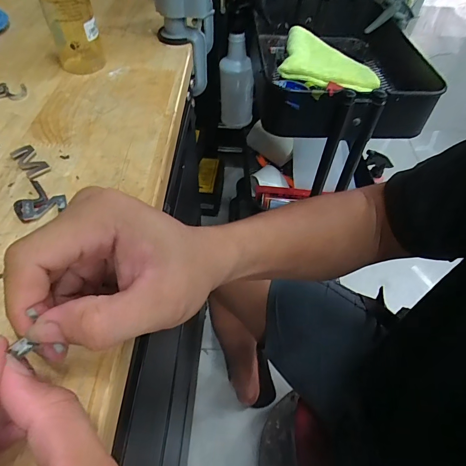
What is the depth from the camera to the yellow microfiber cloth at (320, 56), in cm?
70.1
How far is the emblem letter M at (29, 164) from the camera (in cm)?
30.3
